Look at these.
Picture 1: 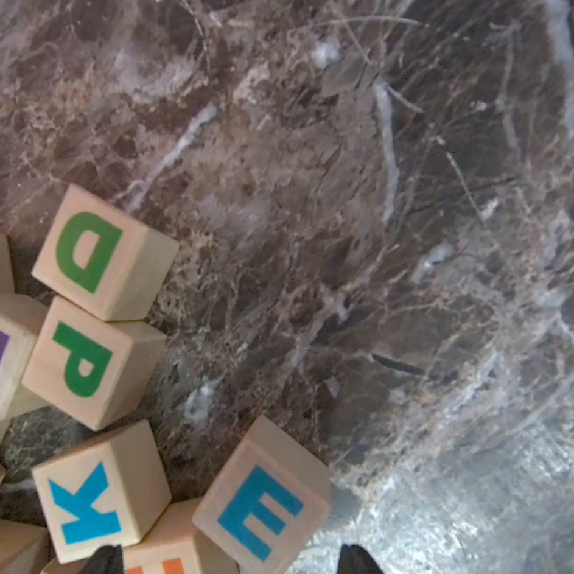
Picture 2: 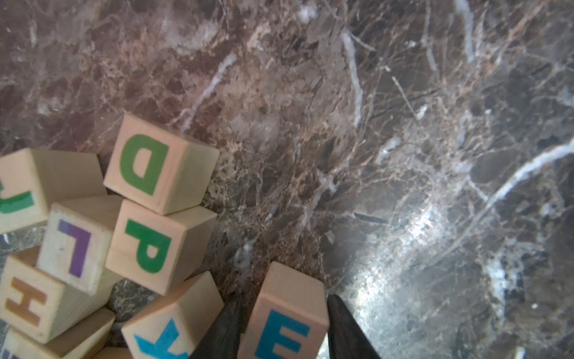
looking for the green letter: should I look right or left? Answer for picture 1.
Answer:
Left.
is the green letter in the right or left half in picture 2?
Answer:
Left.
